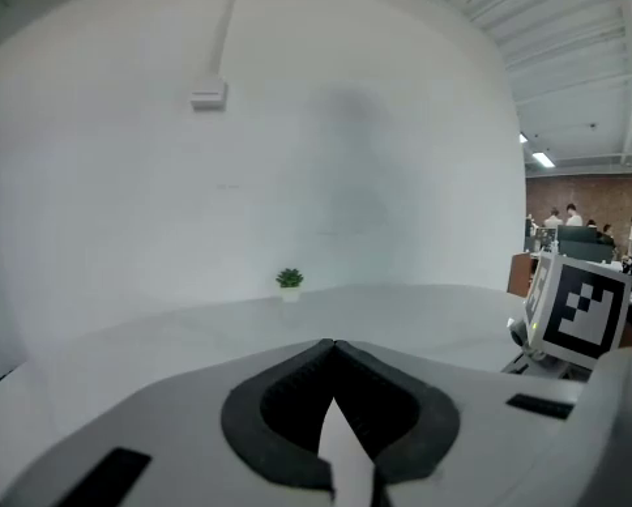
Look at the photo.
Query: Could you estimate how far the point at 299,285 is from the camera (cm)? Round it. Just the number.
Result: 52
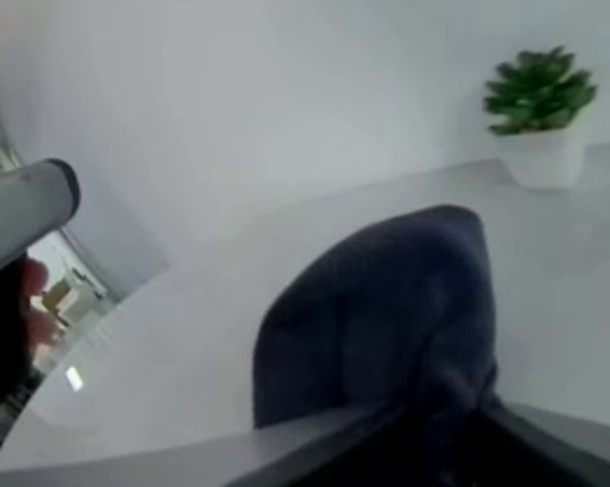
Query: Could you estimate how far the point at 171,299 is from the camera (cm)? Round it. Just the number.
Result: 47
